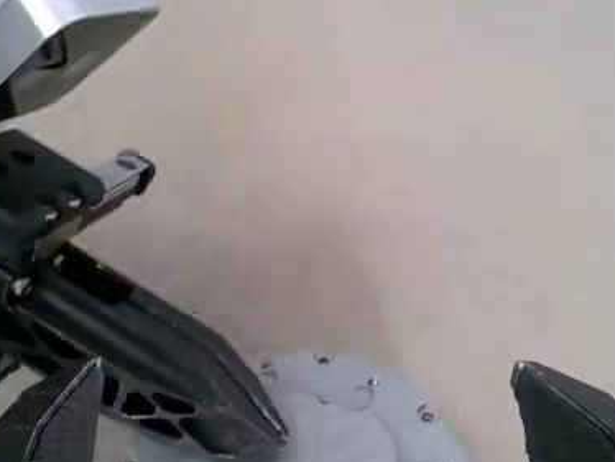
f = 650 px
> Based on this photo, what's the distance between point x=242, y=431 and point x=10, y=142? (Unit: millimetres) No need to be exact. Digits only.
91
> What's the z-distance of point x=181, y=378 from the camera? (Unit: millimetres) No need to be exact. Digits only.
141
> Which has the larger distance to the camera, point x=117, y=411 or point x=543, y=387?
point x=117, y=411
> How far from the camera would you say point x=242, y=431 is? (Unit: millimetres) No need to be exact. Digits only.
150
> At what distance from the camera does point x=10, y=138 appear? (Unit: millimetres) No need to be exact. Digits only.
155
